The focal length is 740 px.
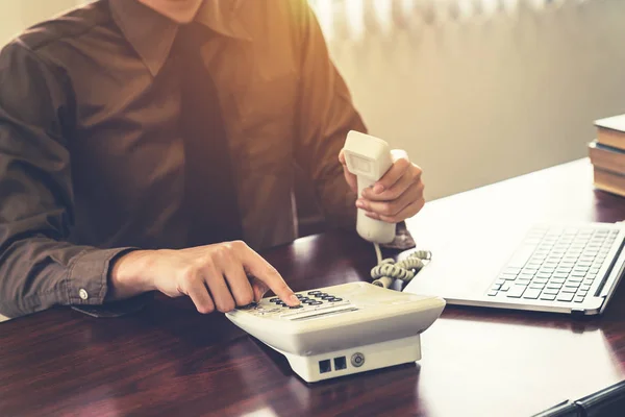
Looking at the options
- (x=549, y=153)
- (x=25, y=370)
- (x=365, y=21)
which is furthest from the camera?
(x=549, y=153)

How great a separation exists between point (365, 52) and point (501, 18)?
0.60m

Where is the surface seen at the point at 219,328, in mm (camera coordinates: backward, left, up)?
(-898, 113, -146)

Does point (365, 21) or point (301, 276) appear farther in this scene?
point (365, 21)

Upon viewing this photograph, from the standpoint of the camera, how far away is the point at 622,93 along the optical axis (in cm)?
299

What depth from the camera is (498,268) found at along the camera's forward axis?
0.97 metres

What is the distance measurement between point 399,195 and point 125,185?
1.72 ft

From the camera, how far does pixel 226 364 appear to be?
0.81m

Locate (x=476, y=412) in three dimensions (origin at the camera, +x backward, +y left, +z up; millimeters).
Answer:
(-678, -151, -187)

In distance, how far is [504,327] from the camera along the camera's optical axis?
84cm

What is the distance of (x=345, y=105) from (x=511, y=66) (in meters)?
1.37

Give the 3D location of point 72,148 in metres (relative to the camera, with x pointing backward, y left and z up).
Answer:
(-1.30, 0.42, 0.11)

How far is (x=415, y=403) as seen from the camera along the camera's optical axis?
704 millimetres

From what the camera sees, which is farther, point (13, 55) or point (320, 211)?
point (320, 211)

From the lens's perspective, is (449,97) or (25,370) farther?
(449,97)

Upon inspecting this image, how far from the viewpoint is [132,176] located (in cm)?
133

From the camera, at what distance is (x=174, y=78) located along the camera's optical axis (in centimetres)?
134

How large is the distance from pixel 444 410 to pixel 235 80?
0.91 m

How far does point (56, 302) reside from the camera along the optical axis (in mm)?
1015

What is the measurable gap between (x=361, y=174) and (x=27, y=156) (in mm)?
525

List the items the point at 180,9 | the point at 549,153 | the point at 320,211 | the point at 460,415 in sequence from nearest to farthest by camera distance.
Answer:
the point at 460,415
the point at 180,9
the point at 320,211
the point at 549,153

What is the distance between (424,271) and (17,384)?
1.72 ft

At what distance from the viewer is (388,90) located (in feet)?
7.84
